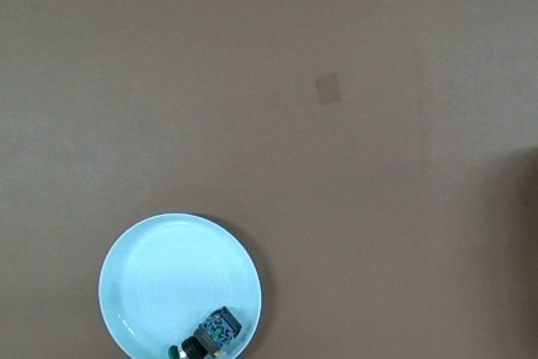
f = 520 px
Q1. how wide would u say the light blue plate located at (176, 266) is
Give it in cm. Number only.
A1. 18.6

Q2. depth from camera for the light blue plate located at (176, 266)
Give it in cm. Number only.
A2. 58.2

